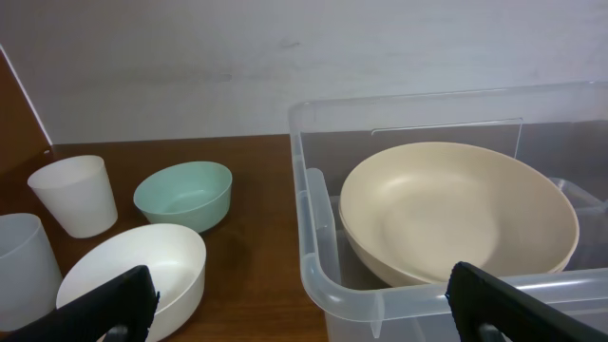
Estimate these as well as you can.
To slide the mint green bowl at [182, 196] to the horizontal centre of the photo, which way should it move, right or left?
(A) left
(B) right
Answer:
(B)
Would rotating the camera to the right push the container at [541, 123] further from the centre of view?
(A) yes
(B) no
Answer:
(B)
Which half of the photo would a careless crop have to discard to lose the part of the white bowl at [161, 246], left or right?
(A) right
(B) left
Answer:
(B)
